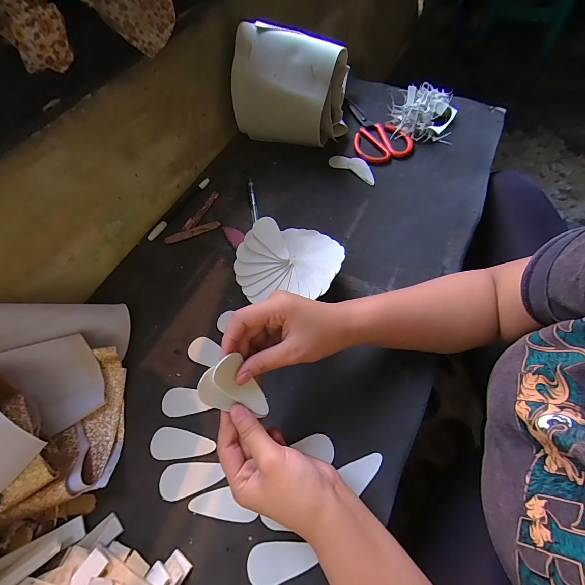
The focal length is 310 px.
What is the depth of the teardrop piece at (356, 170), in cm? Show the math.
Opposite edges: (328, 160), (375, 181)
Real size ≈ 9.0 cm
Size in pixels = √((375 - 328)² + (181 - 160)²) = 51 px
Depth = focal length × real size / size in pixels = 310 × 9.0 / 51 = 54.7 cm
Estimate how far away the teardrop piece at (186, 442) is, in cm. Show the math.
Opposite edges: (150, 444), (215, 444)
Real size ≈ 7.1 cm
Size in pixels = 215 - 150 = 65 px
Depth = focal length × real size / size in pixels = 310 × 7.1 / 65 = 33.9 cm
